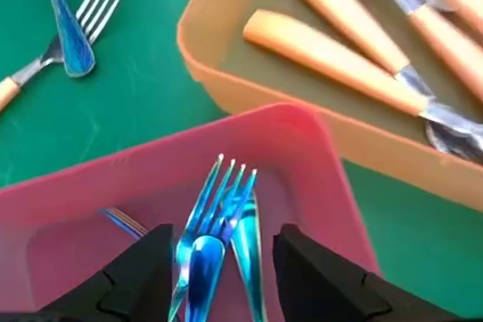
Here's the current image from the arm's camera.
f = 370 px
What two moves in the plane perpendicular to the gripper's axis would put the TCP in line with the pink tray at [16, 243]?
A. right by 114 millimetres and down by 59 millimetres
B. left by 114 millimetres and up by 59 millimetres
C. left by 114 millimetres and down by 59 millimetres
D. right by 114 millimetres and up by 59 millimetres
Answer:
C
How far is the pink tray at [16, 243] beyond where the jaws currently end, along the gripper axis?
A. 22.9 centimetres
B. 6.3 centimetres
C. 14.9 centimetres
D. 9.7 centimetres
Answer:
D
